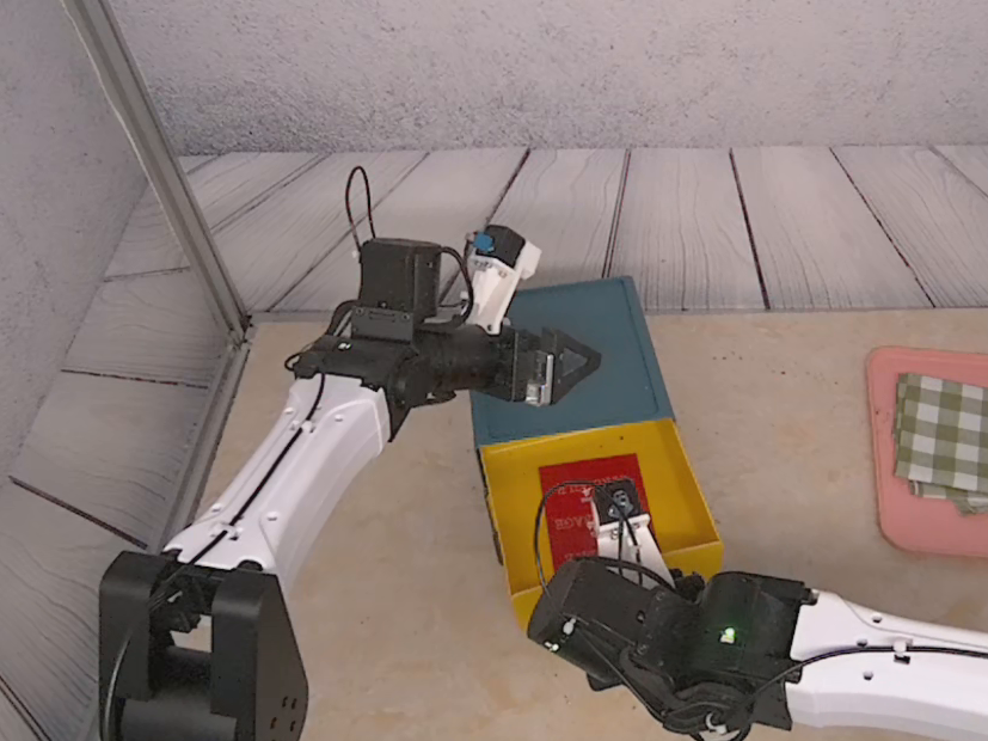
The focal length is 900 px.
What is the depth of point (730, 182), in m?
1.123
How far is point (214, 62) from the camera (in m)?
0.990
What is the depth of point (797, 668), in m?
0.488
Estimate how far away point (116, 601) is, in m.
0.474
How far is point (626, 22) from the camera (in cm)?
96.1
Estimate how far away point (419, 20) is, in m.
0.962
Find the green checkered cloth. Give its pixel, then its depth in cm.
(970, 447), 107.5 cm
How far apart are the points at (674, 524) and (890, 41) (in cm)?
57.8
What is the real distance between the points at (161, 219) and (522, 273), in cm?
58.0
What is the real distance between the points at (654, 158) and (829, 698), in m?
0.756
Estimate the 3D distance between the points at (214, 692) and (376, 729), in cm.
44.4
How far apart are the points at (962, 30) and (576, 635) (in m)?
0.788
